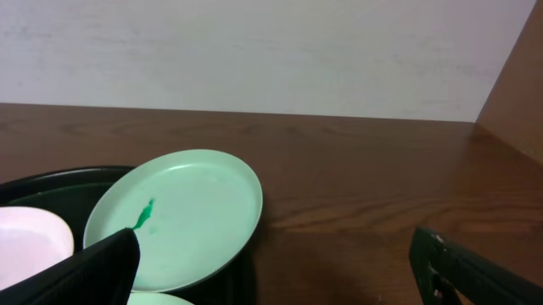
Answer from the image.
### Looking from the camera, how much further away is the point at x=112, y=153 than the point at x=178, y=290, in centimeters?
21.6

### 30 centimetres — is the point at x=366, y=92 closer than that to the camera? Return a boolean.
False

### Which would the camera see as farther away: the point at x=249, y=43 or the point at x=265, y=227?
point at x=249, y=43

